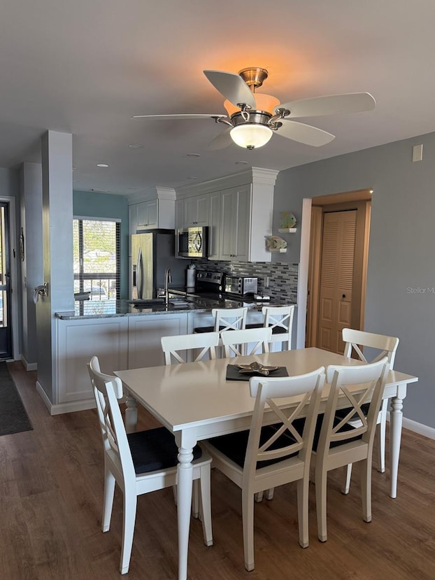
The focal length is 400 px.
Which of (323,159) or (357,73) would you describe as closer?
(357,73)

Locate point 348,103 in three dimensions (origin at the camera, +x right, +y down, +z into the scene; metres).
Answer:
(0.60, -0.86, 1.86)

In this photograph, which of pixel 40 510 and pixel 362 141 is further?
pixel 362 141

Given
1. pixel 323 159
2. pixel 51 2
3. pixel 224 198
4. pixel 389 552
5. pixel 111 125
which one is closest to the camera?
pixel 51 2

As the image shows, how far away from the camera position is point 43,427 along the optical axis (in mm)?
3360

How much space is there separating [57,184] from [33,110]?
0.71m

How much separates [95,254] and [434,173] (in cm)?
561

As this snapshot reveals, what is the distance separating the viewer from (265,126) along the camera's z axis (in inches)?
82.0

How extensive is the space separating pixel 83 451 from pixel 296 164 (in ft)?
11.7

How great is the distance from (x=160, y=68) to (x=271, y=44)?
0.63 metres

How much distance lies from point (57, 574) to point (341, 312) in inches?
173

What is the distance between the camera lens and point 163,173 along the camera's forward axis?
5228 mm

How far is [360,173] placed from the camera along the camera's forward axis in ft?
12.7

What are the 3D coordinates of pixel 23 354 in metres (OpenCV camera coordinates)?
(-2.52, 0.84, 5.26)

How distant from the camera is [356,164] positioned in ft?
12.8

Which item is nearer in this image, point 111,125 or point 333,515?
point 333,515

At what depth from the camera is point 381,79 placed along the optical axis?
2324mm

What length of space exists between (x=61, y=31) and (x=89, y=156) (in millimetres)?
2520

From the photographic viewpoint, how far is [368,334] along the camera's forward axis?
2.91 meters

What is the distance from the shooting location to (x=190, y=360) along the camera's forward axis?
14.0 ft

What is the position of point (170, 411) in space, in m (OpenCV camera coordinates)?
(-0.21, 0.55, 1.83)

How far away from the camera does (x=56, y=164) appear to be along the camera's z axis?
3.50 meters

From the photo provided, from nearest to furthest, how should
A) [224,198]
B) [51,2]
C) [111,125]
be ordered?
1. [51,2]
2. [111,125]
3. [224,198]
